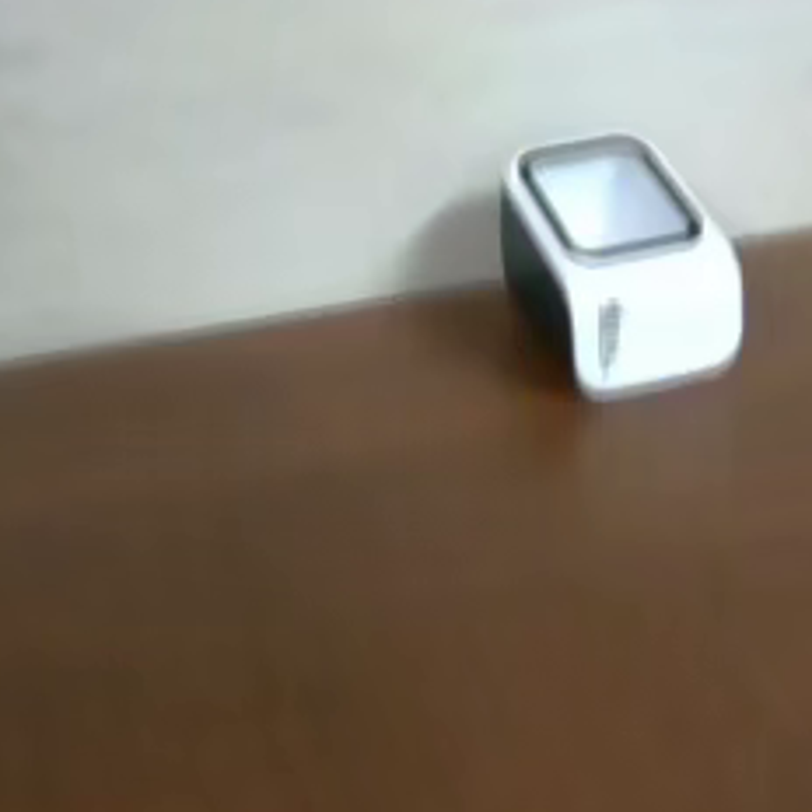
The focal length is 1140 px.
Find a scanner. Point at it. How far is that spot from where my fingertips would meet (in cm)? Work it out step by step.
Where the fingertips would meet: pixel (285, 765), depth ≈ 9.5 cm
Scanner: pixel (624, 267), depth ≈ 54.6 cm
Ahead = object depth - fingertip depth = 54.6 - 9.5 = 45.1 cm
Right of the fingertips ≈ 15.8 cm
Down from the fingertips ≈ -7.9 cm
Distance = √(ahead² + right² + down²) = √(45.1² + 15.8² + (-7.9)²) = 48.4 cm
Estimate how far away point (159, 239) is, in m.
0.640
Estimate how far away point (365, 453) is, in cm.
54.6
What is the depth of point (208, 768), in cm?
39.4
